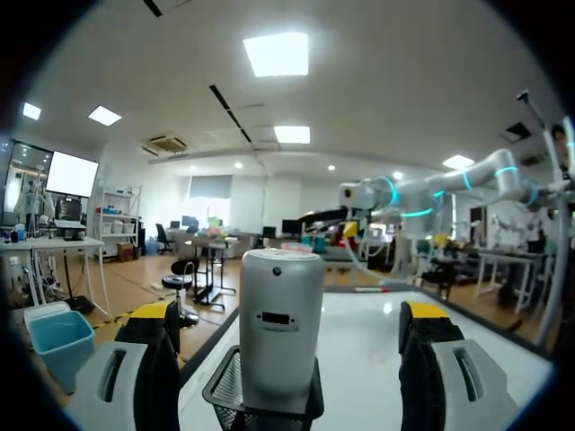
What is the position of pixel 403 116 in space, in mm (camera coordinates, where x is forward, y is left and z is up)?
(2080, -1606, 1524)

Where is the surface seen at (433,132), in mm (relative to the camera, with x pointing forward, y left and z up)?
(2226, -2323, 1477)

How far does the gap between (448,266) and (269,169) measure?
4404 mm

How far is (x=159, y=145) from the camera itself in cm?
316.4

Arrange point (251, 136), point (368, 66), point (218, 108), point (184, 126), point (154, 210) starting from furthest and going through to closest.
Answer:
point (154, 210) → point (251, 136) → point (184, 126) → point (218, 108) → point (368, 66)

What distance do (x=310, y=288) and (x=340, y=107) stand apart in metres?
2.752

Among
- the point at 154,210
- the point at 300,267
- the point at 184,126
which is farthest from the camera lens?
the point at 154,210

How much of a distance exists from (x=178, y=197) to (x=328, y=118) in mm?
4831

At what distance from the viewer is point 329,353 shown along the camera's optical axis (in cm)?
26.9

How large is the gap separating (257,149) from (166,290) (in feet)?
10.623

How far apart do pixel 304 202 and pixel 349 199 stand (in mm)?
4364

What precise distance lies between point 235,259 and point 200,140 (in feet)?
10.416

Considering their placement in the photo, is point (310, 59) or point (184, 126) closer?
point (310, 59)

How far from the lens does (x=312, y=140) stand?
3.346m

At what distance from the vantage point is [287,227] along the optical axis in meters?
4.661

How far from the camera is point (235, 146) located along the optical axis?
12.271 ft

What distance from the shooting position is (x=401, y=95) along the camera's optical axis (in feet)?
5.492

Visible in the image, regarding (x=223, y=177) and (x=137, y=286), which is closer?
(x=137, y=286)

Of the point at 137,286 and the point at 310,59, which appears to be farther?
the point at 137,286

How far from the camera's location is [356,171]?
177.90 inches

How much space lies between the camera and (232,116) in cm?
251.0

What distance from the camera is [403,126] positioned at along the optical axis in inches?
91.83

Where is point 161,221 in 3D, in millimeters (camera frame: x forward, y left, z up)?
(4482, 3702, 23)
